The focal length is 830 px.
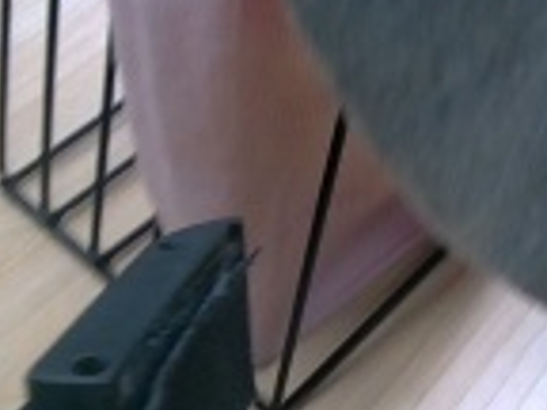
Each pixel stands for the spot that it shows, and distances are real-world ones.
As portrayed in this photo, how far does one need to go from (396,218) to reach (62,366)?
0.226 meters

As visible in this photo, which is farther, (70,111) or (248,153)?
(70,111)

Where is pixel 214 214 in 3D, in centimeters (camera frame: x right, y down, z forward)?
(-1.4, 0.3, 22.3)

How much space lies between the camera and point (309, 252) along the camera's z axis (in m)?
0.229

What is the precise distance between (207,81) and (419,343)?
125 millimetres

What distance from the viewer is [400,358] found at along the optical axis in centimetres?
26.9

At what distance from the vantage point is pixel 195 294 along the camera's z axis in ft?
0.287

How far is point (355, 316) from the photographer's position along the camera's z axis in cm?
28.2

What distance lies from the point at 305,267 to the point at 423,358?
6.3 cm

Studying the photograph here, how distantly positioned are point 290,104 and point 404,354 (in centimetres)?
10.6

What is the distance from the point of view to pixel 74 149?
360 millimetres

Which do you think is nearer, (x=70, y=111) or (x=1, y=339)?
(x=1, y=339)

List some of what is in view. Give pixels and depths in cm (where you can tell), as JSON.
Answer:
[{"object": "pink cloth", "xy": [199, 77], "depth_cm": 19.3}, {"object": "black wire rack", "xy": [55, 55]}]

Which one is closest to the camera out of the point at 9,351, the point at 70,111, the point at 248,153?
the point at 248,153

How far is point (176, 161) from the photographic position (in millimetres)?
213

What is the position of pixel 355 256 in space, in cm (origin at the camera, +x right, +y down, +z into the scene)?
(2.9, 1.8, 28.2)

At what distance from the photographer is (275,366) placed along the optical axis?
275 mm

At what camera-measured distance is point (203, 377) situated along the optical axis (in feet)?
0.280
